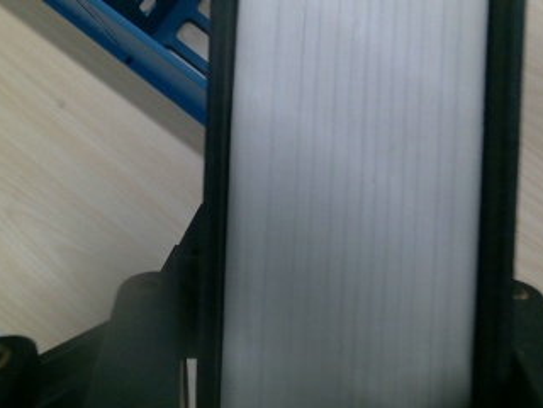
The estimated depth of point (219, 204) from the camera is 2.3 in.
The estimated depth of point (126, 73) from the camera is 10.0 in.
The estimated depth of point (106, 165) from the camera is 10.0 in.
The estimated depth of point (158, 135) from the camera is 10.0 in.
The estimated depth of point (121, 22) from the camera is 6.2 in.
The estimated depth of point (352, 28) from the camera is 2.2 in.
